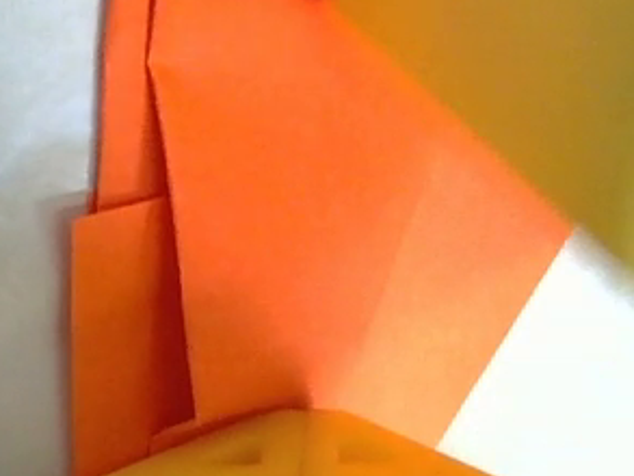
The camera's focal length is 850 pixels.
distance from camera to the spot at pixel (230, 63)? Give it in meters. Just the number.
0.073
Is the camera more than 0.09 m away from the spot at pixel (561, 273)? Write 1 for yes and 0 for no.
1
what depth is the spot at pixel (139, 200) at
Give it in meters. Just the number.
0.072
